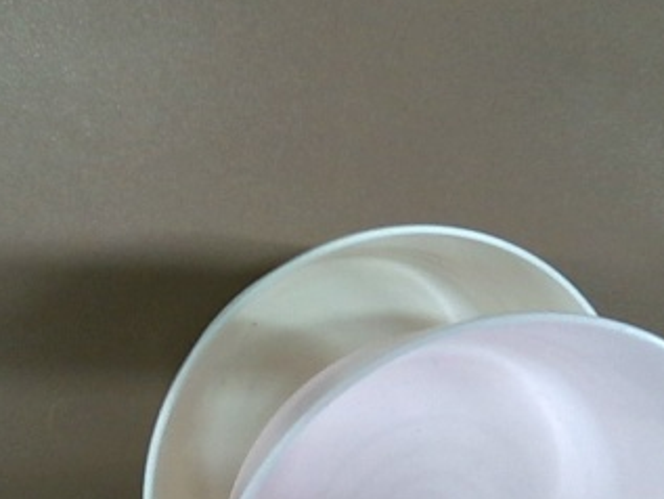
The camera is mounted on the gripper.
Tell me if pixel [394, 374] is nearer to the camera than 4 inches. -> No.
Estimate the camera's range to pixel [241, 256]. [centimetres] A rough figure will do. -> The distance from the camera to pixel [241, 256] is 22 centimetres.
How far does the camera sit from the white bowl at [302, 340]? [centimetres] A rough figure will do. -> The depth of the white bowl at [302, 340] is 22 centimetres.
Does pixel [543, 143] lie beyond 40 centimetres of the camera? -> No.
